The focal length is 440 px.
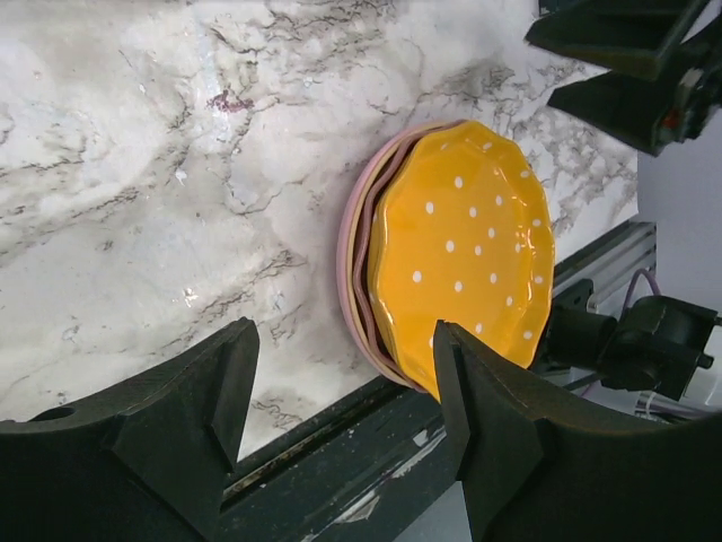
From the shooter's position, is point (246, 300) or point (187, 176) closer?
point (187, 176)

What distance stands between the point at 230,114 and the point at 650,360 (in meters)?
0.40

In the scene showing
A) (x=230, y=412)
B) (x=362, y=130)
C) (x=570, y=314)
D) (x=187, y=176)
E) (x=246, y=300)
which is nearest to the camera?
(x=230, y=412)

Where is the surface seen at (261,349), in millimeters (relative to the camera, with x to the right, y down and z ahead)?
(-65, 46, 277)

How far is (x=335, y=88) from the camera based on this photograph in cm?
28.8

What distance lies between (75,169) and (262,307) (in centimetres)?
12.2

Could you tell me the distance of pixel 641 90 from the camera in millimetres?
303

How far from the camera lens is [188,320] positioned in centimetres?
24.6

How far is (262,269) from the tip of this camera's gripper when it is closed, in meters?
0.14

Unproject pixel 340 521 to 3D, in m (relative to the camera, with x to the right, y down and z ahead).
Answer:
(-0.019, 0.185, 0.333)

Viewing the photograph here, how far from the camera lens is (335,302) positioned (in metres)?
0.31

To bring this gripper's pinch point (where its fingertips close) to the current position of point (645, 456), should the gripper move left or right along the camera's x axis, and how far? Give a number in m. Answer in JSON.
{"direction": "right", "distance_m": 0.035}

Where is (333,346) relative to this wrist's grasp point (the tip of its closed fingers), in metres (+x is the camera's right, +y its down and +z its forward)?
(-0.016, 0.030, 0.164)

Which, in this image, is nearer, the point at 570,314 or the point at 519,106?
the point at 519,106

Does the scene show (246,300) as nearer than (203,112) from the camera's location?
No

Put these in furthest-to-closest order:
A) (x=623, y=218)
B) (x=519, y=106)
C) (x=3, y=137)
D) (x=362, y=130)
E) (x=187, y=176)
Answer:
(x=623, y=218) → (x=519, y=106) → (x=362, y=130) → (x=187, y=176) → (x=3, y=137)

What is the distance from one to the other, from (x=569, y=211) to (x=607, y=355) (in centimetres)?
17.3

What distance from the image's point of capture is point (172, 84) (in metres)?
0.23

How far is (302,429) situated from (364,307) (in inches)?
4.05

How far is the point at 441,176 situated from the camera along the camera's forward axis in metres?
0.30

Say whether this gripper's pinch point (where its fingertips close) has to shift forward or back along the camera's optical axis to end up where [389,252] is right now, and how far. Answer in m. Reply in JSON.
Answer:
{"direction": "forward", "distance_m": 0.120}

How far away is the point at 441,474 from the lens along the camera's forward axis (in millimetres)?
408

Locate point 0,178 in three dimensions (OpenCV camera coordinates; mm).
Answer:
(-156, -42, 187)

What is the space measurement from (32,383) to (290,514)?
18.7cm

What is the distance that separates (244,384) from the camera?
13.3 cm

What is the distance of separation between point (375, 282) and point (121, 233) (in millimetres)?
138

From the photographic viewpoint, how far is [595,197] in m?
0.55
